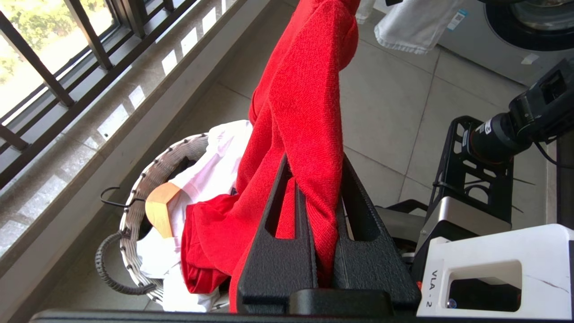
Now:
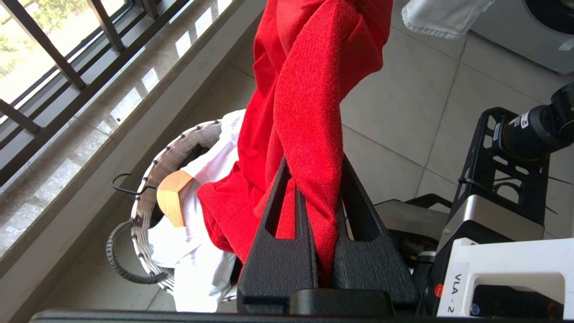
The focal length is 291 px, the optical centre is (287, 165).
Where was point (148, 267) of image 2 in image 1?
[137, 278]
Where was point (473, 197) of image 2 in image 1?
[446, 199]
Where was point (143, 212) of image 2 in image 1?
[131, 225]
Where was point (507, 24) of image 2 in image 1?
[474, 41]
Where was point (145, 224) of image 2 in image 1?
[133, 236]
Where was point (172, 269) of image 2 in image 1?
[161, 280]
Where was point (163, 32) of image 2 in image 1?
[150, 51]
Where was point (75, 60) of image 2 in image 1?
[63, 78]
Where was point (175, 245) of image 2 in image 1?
[163, 256]
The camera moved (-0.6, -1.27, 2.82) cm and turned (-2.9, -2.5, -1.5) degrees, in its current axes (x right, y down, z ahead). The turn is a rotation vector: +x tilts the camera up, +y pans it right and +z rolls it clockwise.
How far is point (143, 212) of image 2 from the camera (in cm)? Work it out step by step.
Match in image 1: (131, 225)
Lens distortion: small
Corrected for the turn = (131, 225) rotated by (2.9, 2.5, 1.5) degrees = (147, 205)
Shift in y = 205 - 212 = -7 px, too small to triangulate
Estimated depth ≈ 59.2 cm
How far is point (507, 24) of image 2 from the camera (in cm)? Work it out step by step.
Match in image 1: (474, 41)
Lens distortion: small
Corrected for the turn = (474, 41) rotated by (2.9, 2.5, 1.5) degrees = (501, 24)
Shift in x = 501 - 507 = -6 px, too small to triangulate
Estimated depth ≈ 124.4 cm
